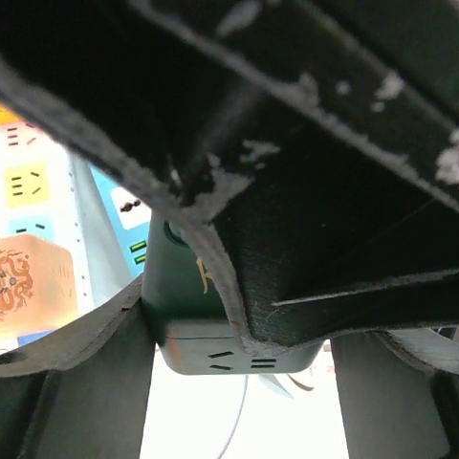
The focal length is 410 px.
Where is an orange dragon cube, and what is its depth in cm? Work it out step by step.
Position in the image: (11, 298)
Edges: (5, 238), (15, 336)
Size in the image = √((15 − 5)² + (336 − 238)²) = 99 px
Physical size ≈ 5.7 cm
Distance from the camera = focal length × physical size ÷ size in the image = 410 × 5.7 ÷ 99 = 23.6 cm
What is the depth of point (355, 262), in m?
0.070
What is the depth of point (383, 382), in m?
0.083
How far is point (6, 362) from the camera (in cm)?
6.9
